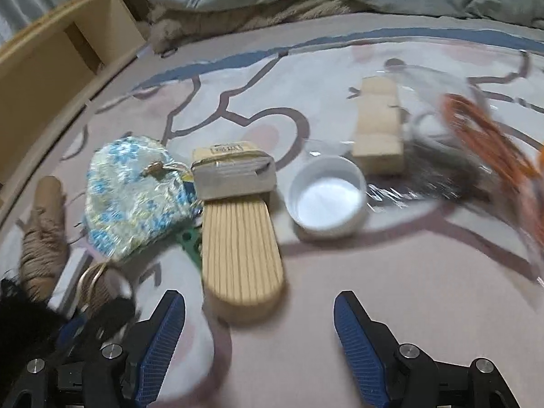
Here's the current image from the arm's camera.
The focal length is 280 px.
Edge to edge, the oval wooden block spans 4.2 centimetres.
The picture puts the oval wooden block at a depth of 14.8 centimetres.
